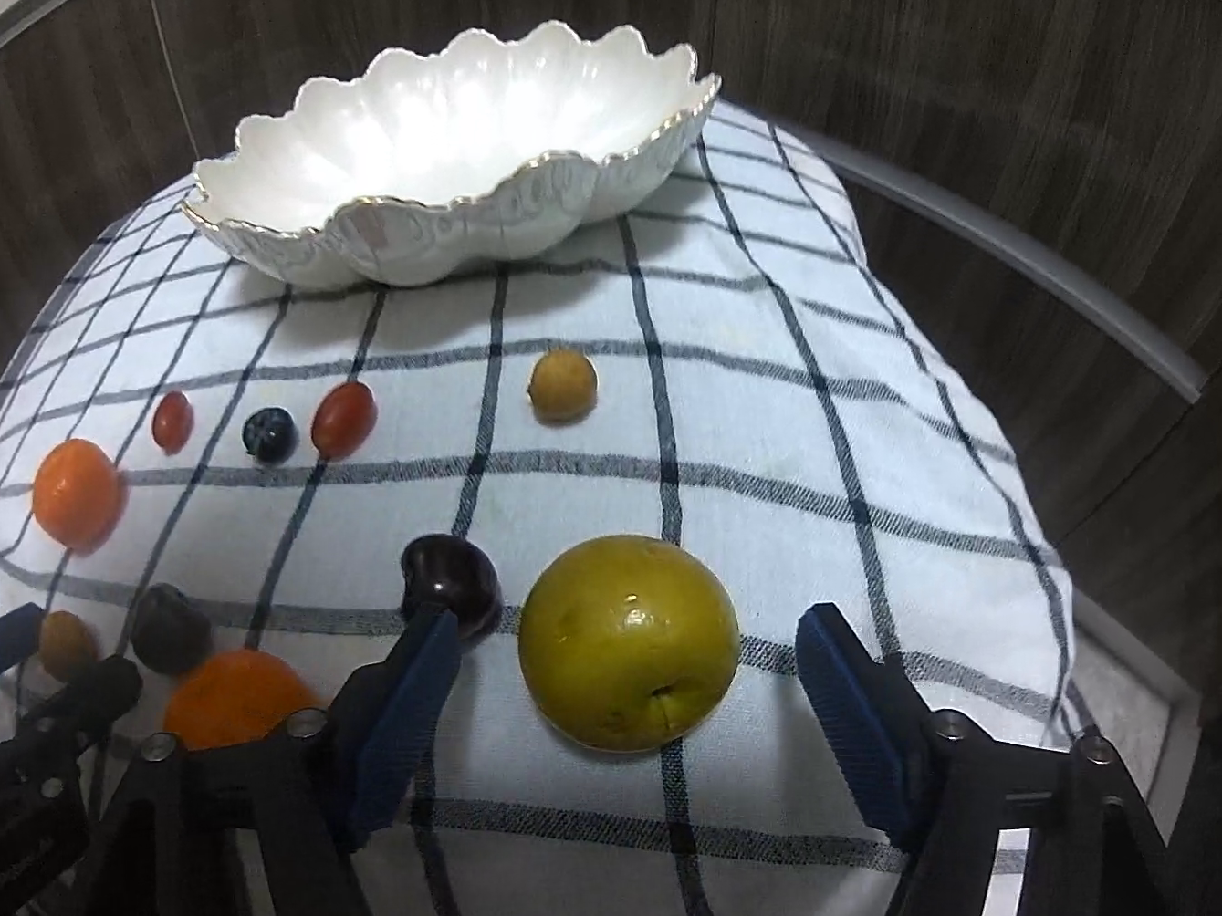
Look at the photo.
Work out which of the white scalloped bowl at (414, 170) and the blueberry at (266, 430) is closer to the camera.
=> the blueberry
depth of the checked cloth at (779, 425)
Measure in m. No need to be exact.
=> 0.18 m
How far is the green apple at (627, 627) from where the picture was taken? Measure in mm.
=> 101 mm
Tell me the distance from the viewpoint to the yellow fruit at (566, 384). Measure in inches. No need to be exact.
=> 7 in
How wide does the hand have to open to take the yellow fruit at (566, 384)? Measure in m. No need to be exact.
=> 0.02 m
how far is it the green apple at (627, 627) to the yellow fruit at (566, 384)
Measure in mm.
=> 94 mm
